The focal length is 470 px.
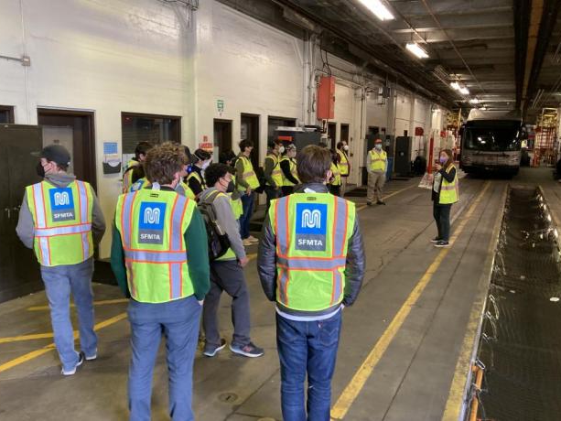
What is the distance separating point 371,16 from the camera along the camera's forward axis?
12.3 metres

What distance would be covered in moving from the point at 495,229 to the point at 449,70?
13.4 meters

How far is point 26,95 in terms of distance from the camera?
19.6ft

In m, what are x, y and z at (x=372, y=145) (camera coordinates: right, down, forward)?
(3.51, -2.45, 17.92)

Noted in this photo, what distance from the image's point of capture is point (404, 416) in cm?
335

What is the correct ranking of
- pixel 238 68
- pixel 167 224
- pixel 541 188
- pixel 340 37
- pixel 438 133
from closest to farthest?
1. pixel 167 224
2. pixel 238 68
3. pixel 340 37
4. pixel 541 188
5. pixel 438 133

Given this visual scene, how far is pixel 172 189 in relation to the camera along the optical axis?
2793mm

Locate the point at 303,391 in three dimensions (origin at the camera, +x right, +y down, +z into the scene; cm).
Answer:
(14, 107, 281)

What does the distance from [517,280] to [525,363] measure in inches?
125

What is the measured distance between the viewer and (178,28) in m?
8.49

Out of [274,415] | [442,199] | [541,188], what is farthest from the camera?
[541,188]

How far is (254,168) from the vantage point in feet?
37.9

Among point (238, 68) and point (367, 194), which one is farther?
point (367, 194)

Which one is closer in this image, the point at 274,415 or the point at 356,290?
the point at 356,290

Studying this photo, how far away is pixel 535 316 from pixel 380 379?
4267 millimetres

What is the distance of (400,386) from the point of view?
3.74 metres

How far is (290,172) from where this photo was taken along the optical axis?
30.1 ft

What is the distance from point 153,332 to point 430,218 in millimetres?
9608

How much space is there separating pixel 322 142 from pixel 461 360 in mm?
9202

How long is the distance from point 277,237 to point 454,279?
4631 millimetres

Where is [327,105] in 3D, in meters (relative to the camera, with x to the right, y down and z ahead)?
(1.36, -3.04, 13.75)

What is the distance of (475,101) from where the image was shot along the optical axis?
34.8 m

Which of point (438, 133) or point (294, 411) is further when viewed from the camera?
point (438, 133)
